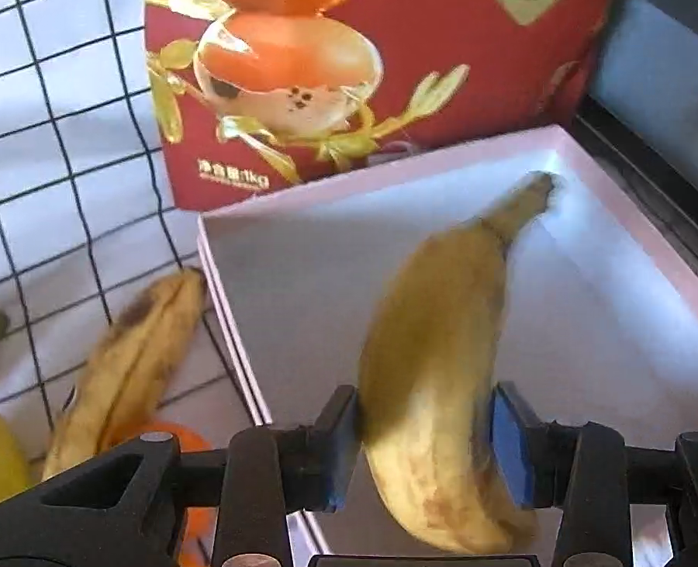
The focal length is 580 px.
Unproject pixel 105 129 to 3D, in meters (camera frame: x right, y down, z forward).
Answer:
(-0.140, -0.085, 0.302)

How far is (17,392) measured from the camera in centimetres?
25.7

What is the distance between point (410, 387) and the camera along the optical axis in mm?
127

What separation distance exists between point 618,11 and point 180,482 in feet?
1.18

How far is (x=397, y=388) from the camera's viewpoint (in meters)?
0.13

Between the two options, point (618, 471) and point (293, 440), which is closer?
point (618, 471)

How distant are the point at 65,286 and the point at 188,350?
0.277 ft

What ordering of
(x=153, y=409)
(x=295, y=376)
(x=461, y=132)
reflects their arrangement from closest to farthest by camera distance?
(x=153, y=409) < (x=295, y=376) < (x=461, y=132)

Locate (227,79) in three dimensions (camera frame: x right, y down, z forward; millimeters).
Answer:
(-57, -92, 250)

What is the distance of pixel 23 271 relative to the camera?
0.906ft

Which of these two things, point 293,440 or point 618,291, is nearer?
point 293,440

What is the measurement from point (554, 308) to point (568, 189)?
0.07 metres

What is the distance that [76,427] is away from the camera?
21.4 cm

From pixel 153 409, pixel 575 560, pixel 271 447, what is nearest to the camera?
pixel 575 560

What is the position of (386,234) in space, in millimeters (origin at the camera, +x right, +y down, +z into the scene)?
(18, -24, 285)

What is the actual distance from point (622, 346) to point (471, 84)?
154 mm

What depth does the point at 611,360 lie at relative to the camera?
27.3 cm

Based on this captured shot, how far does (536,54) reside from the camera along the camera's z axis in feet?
0.87

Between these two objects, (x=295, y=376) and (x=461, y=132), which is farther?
(x=461, y=132)

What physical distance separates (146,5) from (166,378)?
0.17m

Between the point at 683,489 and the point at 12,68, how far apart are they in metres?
0.34

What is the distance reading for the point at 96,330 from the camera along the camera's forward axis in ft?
0.92

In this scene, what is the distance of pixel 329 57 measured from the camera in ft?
0.78
